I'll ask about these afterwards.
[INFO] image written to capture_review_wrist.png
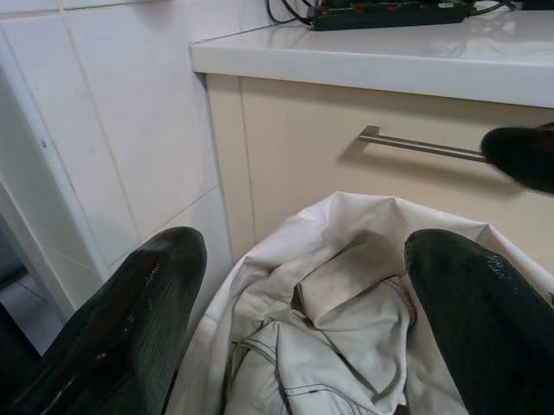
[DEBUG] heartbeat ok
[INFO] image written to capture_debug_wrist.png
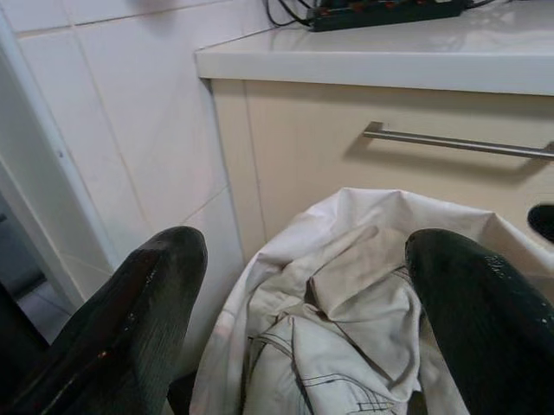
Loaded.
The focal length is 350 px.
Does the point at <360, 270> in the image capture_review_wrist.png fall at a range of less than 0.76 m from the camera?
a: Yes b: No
a: Yes
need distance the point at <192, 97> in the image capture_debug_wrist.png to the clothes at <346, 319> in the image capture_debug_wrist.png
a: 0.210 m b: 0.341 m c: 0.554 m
b: 0.341 m
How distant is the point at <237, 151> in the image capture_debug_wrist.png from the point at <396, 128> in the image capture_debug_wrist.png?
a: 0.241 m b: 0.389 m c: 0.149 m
a: 0.241 m
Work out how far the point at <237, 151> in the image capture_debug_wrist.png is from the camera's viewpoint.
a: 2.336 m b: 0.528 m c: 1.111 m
b: 0.528 m
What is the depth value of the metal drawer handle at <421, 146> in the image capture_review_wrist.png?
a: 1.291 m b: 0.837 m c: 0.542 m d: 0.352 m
d: 0.352 m
